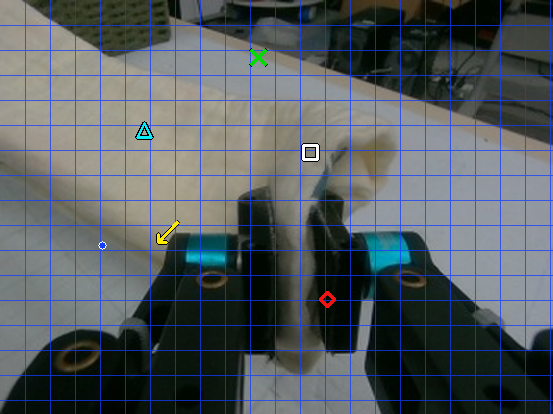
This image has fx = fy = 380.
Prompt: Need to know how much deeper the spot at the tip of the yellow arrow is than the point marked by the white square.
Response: Close to 3.1cm.

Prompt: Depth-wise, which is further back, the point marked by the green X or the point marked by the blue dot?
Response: The point marked by the green X.

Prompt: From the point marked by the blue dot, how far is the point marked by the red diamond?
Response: Around 17.8cm, point to point.

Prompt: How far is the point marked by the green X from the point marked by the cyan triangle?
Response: That's roughly 32.9cm.

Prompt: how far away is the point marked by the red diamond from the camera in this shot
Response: Maybe 7.9cm.

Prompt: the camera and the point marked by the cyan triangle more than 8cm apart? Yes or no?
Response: yes

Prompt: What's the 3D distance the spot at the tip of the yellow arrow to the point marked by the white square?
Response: Estimated: 6.7cm.

